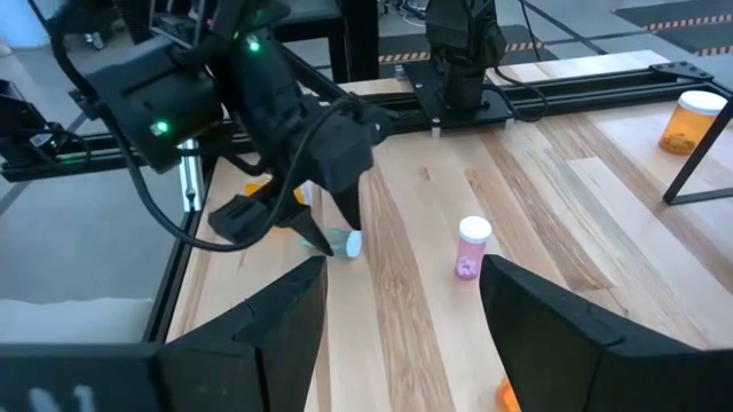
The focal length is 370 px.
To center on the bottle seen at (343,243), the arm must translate left.
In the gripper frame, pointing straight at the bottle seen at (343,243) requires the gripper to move down.
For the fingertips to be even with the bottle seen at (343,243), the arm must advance 25.5 cm.
